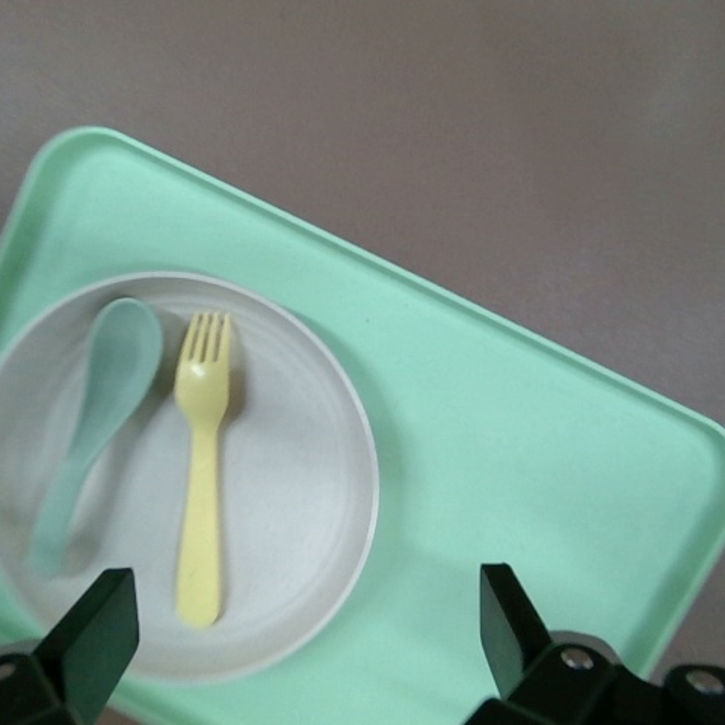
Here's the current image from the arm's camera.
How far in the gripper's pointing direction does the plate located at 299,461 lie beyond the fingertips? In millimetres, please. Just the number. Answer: 131
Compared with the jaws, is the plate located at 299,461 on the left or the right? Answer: left
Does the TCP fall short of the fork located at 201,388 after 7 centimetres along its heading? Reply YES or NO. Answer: YES
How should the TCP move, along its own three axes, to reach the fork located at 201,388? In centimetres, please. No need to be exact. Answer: 6 left, 4 up and 12 forward
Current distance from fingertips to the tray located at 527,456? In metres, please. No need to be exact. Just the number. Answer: 0.16
